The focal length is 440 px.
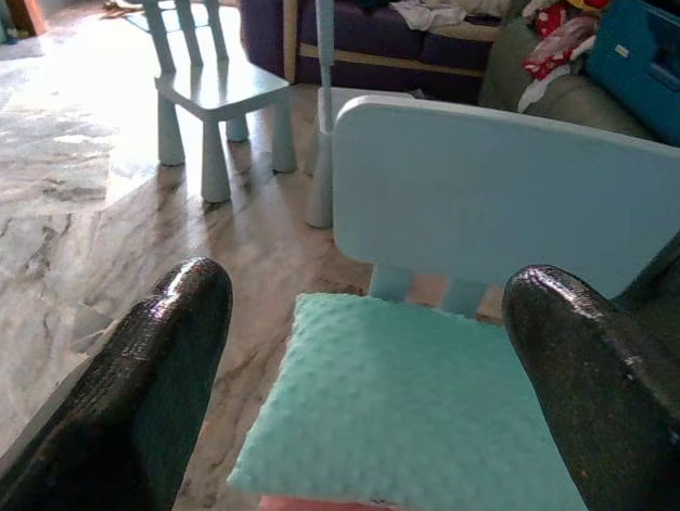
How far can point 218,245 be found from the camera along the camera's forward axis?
47.57 inches

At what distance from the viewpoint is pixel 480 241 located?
1.618ft

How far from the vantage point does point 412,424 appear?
1.316ft

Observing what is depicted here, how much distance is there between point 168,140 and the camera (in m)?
1.395

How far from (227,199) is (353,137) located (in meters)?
0.972

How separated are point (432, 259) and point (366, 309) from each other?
3.86 inches

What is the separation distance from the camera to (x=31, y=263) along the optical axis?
109.8cm

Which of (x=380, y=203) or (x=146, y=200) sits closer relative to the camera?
(x=380, y=203)

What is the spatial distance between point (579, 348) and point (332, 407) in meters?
0.358

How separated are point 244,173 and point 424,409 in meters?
1.197

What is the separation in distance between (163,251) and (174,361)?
3.907 feet

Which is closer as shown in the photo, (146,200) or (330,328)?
(330,328)

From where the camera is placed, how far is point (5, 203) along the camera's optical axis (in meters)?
1.243

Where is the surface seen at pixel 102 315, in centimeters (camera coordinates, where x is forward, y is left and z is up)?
(101.3, 54.8, -13.8)

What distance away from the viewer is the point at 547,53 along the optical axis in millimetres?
1222

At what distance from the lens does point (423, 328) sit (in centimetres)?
48.5

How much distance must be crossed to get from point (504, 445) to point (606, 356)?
1.235 feet

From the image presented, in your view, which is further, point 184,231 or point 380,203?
point 184,231

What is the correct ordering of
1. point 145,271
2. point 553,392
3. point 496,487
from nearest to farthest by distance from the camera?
point 553,392 < point 496,487 < point 145,271

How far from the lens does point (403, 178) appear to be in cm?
46.1

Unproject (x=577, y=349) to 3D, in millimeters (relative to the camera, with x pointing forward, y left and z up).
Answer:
(77, -42, -17)

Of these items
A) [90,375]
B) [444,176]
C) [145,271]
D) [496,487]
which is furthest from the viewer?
[145,271]

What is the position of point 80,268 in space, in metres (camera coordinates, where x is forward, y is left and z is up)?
(1.103, 0.651, -0.033)
